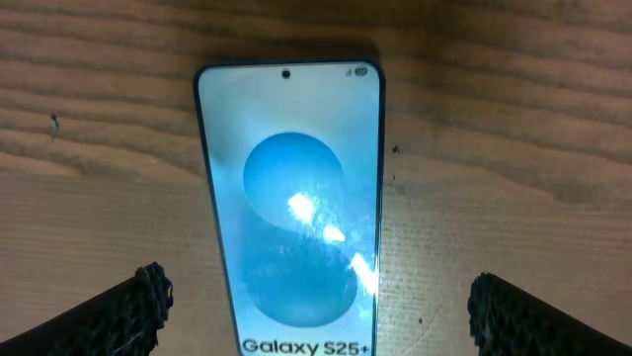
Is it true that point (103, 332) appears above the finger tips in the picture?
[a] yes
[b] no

b

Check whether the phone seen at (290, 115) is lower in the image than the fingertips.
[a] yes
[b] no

b

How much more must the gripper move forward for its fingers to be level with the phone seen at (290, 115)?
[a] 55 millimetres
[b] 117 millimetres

a

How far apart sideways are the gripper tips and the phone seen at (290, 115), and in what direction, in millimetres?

left 10 millimetres

